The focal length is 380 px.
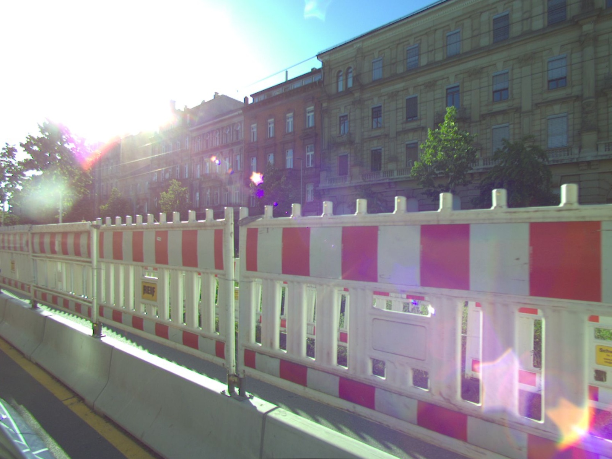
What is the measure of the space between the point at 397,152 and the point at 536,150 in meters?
11.9

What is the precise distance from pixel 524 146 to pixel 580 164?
4001 millimetres

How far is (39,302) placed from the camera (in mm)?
8684

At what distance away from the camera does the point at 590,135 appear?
876 inches

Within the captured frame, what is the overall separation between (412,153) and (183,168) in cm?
3569

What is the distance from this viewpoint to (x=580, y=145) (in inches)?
890

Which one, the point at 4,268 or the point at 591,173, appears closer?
the point at 4,268

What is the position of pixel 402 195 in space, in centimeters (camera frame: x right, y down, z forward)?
(788, -267, 3090)

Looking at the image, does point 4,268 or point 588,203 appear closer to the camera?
point 4,268

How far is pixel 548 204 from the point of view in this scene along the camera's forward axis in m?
19.8

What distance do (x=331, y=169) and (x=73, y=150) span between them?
25544 millimetres

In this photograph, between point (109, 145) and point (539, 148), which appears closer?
point (539, 148)

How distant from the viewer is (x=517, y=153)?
21.6m

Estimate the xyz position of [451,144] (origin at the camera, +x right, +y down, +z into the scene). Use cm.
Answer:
(557, -315, 1451)

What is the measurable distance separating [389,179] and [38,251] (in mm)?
28400

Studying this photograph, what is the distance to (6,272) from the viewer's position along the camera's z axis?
6.17 metres

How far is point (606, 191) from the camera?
2203 centimetres

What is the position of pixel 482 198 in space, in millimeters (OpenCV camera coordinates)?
(10170, -1740, 21855)

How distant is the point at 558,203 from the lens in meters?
19.6

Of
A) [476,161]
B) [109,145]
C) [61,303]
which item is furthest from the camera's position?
[109,145]

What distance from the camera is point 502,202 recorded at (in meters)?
21.4

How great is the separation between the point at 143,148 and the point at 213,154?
100 ft

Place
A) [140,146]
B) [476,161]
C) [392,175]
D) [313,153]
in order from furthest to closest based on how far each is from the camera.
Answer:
[140,146] > [313,153] > [392,175] > [476,161]
